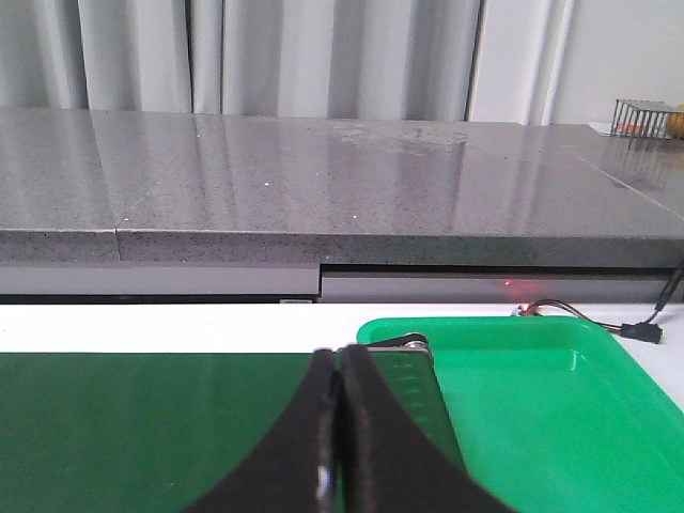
**Question:** Between the spot at column 55, row 72 and the spot at column 441, row 307, which is at greater depth?
**Answer:** Of the spot at column 55, row 72 and the spot at column 441, row 307, the one sitting further away is the spot at column 55, row 72.

**Question:** Let me check the distance from the spot at column 103, row 410 to the spot at column 540, row 269.
**Answer:** The estimated distance from the spot at column 540, row 269 to the spot at column 103, row 410 is 497 millimetres.

**Question:** What's the depth of the spot at column 103, row 410 in this frame?
**Answer:** The distance between the lens and the spot at column 103, row 410 is 361 millimetres.

**Question:** How much farther away does the spot at column 337, row 105 sit than the spot at column 59, row 224?
**Answer:** The spot at column 337, row 105 is farther from the camera than the spot at column 59, row 224 by 565 millimetres.

